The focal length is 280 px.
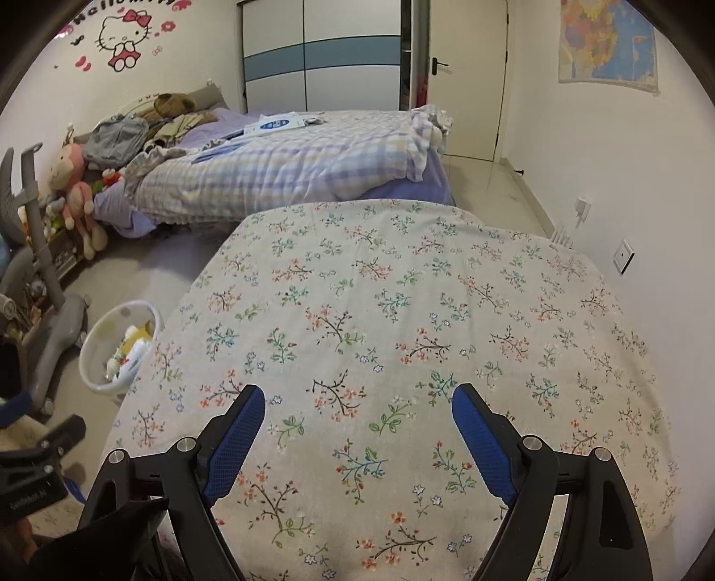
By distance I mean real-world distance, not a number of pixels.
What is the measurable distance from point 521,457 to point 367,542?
16.4 cm

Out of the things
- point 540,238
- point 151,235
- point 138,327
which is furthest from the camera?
point 151,235

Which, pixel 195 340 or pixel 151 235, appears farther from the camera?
pixel 151 235

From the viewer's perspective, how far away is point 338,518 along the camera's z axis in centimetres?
17.2

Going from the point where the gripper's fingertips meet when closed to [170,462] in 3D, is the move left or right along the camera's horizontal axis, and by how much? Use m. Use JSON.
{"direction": "left", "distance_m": 0.058}

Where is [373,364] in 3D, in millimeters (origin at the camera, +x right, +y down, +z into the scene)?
(14, 51, 277)

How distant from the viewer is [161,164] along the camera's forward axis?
72.7 cm

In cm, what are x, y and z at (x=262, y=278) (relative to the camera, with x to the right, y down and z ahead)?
(-13.9, -5.3, 37.7)

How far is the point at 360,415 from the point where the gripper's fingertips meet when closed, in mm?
122

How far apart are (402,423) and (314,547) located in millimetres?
135

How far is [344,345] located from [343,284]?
102 mm

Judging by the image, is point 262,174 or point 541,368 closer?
point 541,368

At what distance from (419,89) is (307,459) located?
274.3 centimetres

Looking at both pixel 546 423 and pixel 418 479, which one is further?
pixel 546 423

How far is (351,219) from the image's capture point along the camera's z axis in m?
0.48

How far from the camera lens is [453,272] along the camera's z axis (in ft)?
1.25

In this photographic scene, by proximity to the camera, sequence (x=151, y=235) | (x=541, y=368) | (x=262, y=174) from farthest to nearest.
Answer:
(x=151, y=235), (x=262, y=174), (x=541, y=368)

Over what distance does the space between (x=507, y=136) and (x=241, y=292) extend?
9.518 ft

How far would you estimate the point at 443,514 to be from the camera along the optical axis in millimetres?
171

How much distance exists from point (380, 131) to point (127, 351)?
0.68m

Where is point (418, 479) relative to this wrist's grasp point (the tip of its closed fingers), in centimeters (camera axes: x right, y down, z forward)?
(4.7, 9.9, 6.6)

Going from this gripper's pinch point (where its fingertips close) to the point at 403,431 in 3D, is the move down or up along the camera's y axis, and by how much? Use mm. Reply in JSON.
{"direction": "down", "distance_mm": 66}

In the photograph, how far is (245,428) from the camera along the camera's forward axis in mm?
90

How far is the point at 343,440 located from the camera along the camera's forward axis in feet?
0.73

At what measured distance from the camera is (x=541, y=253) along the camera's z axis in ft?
1.39

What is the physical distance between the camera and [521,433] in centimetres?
21.8

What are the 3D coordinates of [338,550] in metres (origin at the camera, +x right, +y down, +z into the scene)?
(-0.016, 0.178, 0.151)
